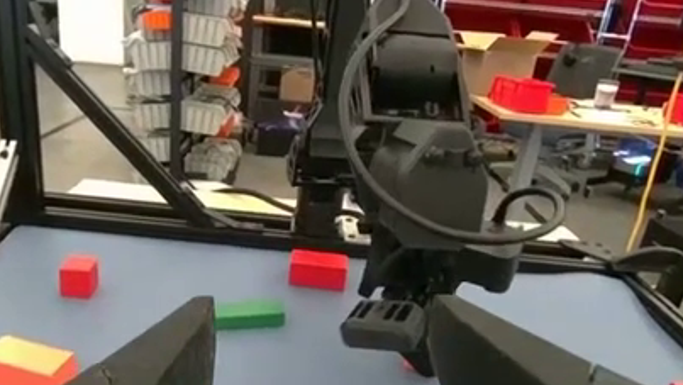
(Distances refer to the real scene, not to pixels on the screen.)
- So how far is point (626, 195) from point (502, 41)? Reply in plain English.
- The distance of point (626, 195) from point (502, 41) is about 185 centimeters.
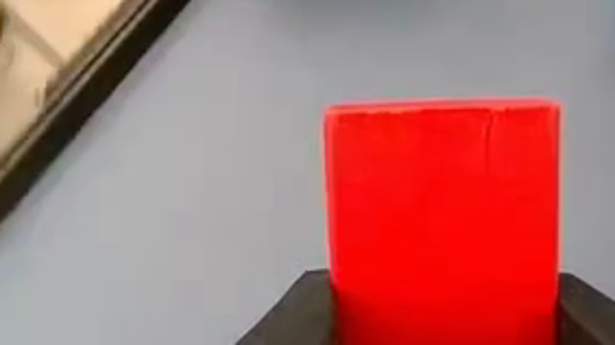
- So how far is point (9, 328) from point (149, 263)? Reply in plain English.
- The distance of point (9, 328) from point (149, 263) is about 8 centimeters.
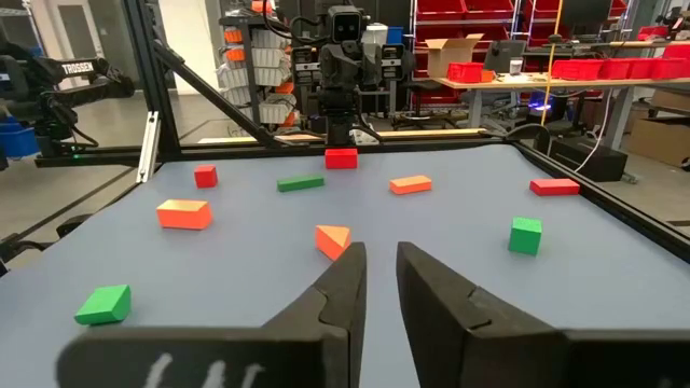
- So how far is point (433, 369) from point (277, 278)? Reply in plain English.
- The distance of point (433, 369) from point (277, 278) is about 31 centimeters.
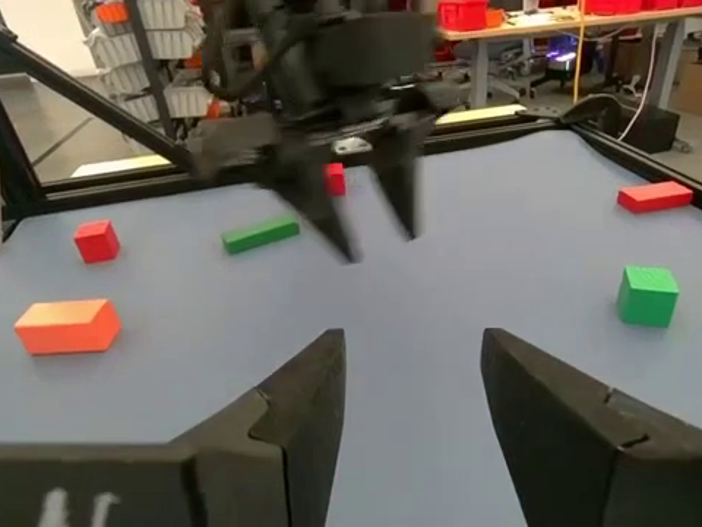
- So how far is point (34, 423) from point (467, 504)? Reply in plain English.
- The distance of point (34, 423) from point (467, 504) is about 27 centimeters.
